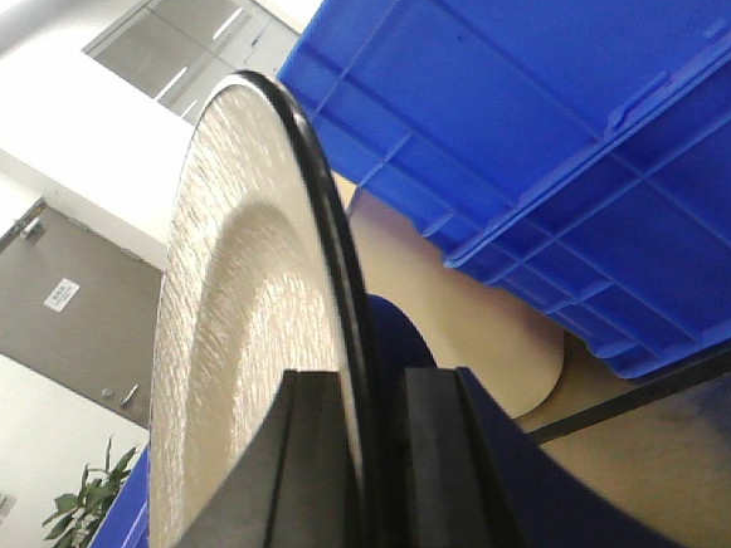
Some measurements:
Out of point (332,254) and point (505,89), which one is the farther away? Point (505,89).
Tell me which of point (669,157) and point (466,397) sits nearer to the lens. Point (466,397).
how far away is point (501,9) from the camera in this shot Around 29 centimeters.
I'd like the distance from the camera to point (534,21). Around 29 centimeters.
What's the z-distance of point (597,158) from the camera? Around 33 centimeters.
